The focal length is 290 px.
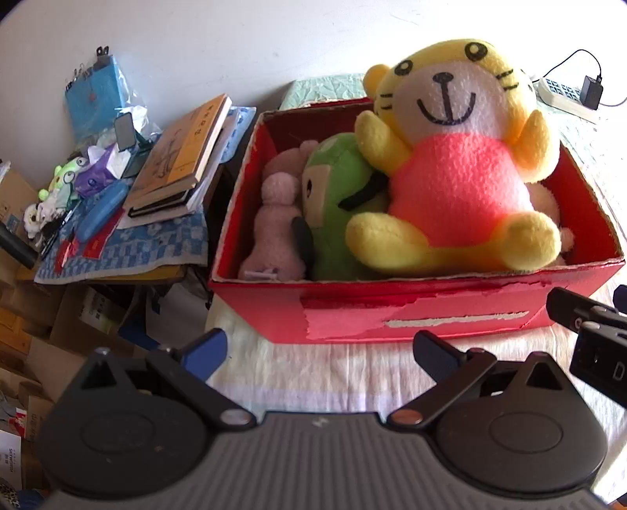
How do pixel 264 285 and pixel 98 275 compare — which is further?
pixel 98 275

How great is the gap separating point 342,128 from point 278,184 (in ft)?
0.38

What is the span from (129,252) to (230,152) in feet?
0.84

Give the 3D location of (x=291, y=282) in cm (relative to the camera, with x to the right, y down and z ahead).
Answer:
(-1.8, 1.2, 16.1)

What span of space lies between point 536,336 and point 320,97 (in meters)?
0.53

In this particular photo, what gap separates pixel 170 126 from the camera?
544mm

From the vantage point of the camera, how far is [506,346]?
22.9cm

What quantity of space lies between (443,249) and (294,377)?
18.2cm

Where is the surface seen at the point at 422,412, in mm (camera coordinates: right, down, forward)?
(24, 37, 62)

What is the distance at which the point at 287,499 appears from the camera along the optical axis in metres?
0.04

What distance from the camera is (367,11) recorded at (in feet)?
1.37

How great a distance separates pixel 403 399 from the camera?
23.1 cm

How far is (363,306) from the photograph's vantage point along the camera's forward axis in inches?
6.45

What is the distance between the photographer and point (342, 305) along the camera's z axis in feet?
0.55

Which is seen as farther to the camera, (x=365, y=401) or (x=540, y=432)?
(x=365, y=401)

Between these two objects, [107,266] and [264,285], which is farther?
[107,266]

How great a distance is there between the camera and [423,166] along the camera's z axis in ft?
0.51

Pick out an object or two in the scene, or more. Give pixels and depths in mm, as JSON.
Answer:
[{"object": "red box", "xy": [412, 314], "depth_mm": 187}, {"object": "green plush", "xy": [337, 204], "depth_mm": 188}, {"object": "side table", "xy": [153, 275], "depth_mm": 379}, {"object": "yellow tiger", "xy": [455, 173], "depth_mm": 143}, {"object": "pink plush", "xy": [274, 235], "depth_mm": 189}, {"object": "blue case", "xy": [103, 212], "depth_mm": 453}]
